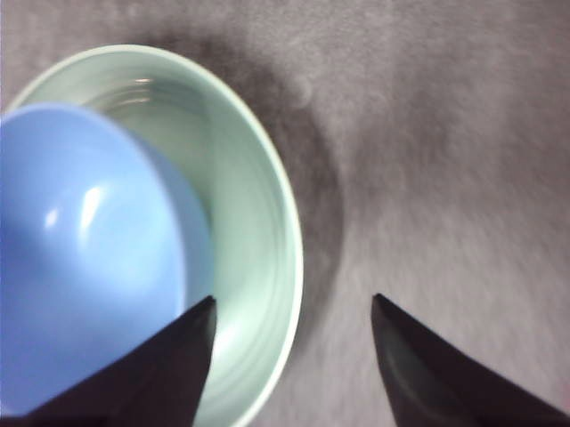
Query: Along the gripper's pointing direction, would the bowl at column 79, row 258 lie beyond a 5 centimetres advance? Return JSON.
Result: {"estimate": true}
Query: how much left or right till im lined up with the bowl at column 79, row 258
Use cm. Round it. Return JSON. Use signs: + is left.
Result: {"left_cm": 12}
